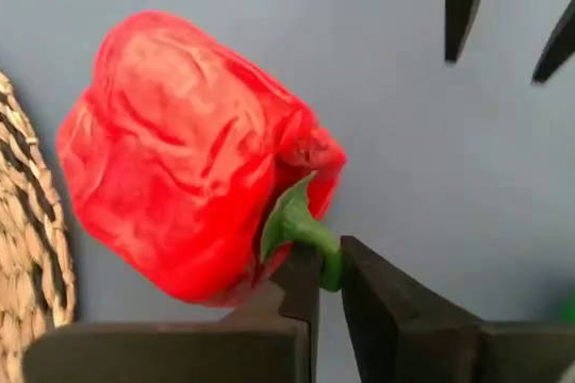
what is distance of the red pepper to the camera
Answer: 8.6 cm
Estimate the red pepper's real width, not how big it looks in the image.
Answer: 8.7 cm
